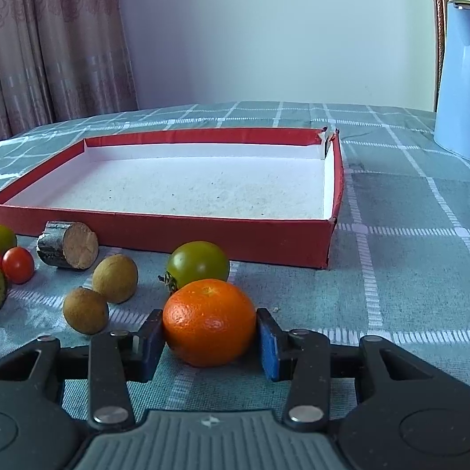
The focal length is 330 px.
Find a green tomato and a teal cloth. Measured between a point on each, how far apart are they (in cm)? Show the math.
Green tomato: at (199, 259), depth ≈ 17.9 cm
Teal cloth: at (451, 253), depth ≈ 19.1 cm
Difference across the image ≈ 17.8 cm
Depth difference = 19.1 - 17.9 = 1.2 cm
Total distance = √(difference across the image² + depth difference²) = √(17.8² + 1.2²) = 17.8 cm
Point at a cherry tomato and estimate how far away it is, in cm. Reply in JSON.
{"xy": [18, 265], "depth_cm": 21.5}
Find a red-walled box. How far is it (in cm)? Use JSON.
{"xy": [260, 193], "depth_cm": 29.1}
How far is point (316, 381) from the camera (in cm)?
6.8
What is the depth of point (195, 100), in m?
1.269
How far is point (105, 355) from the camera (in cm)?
8.2
